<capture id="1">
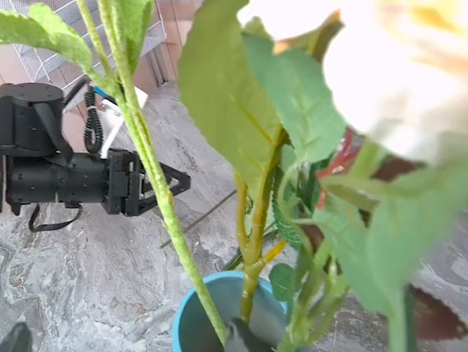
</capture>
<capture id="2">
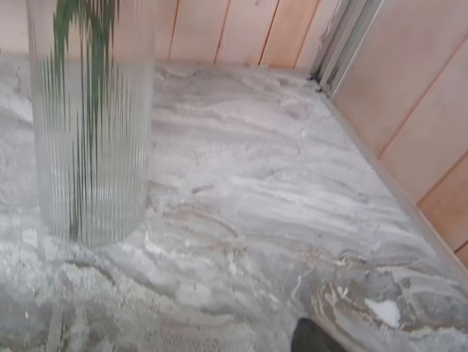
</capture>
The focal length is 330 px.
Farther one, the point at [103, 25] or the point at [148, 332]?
point at [148, 332]
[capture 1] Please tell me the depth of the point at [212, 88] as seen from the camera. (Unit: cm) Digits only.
14.5
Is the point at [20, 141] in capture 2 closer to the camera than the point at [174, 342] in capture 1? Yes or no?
No.
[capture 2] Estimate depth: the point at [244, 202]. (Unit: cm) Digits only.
30.7
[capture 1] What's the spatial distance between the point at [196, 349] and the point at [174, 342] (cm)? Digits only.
2.7
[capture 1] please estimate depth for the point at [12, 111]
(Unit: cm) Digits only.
27.6
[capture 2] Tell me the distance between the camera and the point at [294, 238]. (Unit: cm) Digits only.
29.6
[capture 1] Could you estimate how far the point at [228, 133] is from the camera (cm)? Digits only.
16.1
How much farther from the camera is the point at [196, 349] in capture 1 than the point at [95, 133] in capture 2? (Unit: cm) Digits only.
3.0
